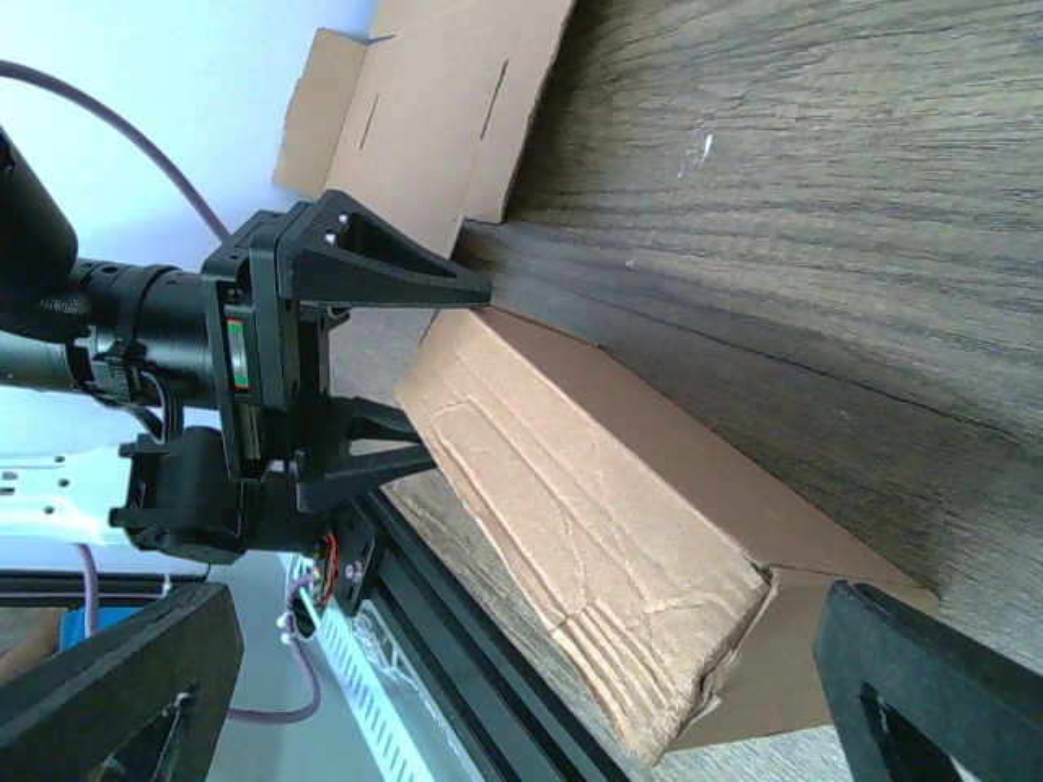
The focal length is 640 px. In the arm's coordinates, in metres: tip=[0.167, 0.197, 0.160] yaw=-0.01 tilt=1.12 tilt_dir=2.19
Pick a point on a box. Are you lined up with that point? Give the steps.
Box: at (675, 569)
Where the gripper would land, going straight down: (761, 627)
Error right in the picture ~ -0.017 m
Error up in the picture ~ 0.013 m
Picture right, in the arm's axes = (cos(yaw), sin(yaw)) = (cos(-0.01), sin(-0.01)) = (1.000, -0.010)
Picture up, in the arm's axes = (-sin(yaw), cos(yaw)) = (0.010, 1.000)
Move = error right * picture right + error up * picture up = -0.017 * (1.000, -0.010) + 0.013 * (0.010, 1.000) = (-0.017, 0.013) m
Target = tip + move = (0.167, 0.197) + (-0.017, 0.013) = (0.150, 0.210) m
Distance to move = sqrt((-0.017)**2 + 0.013**2) = 0.021 m
Lined up (within 0.02 m)? 0.021 >= 0.02, so no
